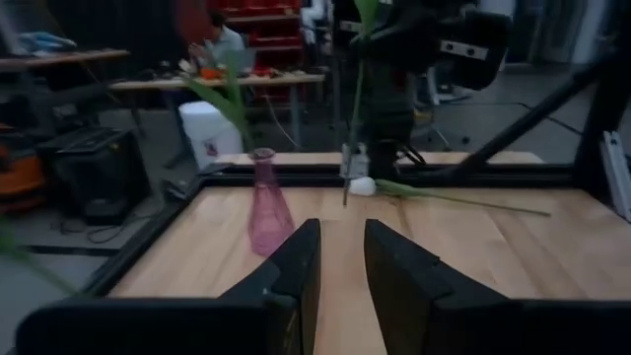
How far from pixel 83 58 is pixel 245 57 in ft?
5.51

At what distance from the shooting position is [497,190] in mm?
593

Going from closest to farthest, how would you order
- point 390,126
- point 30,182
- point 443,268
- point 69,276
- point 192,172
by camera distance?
point 443,268
point 390,126
point 69,276
point 30,182
point 192,172

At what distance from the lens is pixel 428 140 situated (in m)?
3.05

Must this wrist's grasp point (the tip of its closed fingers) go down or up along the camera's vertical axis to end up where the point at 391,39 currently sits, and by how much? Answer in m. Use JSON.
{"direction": "up", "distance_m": 0.147}

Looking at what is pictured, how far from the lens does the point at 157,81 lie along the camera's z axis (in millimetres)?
2777

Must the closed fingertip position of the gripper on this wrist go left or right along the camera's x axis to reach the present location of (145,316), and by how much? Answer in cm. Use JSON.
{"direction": "left", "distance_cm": 2.9}

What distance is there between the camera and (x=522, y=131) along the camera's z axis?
549 millimetres

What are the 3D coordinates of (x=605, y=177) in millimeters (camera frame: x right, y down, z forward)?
(489, -6, 536)

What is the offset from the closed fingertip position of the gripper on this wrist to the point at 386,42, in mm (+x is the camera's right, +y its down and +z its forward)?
(53, -144, 178)

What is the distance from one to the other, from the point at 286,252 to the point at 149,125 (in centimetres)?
435.1

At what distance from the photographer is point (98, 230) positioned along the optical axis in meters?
2.09

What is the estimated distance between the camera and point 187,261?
17.90 inches

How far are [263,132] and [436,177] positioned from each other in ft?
9.42

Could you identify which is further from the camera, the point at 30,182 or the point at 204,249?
the point at 30,182

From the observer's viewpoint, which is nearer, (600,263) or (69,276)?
(600,263)

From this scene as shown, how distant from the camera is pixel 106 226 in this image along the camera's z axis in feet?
6.97

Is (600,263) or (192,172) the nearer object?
(600,263)

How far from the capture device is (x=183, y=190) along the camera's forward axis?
0.60 meters

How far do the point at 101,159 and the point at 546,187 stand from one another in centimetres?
225.7

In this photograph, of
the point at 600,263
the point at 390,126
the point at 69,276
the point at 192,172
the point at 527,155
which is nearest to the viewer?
the point at 600,263

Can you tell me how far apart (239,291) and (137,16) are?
422.9cm

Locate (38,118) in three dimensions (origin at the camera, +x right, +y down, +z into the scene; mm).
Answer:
(-2475, -547, 2806)

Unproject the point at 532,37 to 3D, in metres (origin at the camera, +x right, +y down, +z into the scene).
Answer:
(3.243, -2.145, 4.756)

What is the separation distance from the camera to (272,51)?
9.942 ft

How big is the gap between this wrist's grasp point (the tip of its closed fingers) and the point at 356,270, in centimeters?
33.1

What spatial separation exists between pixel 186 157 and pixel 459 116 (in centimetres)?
299.6
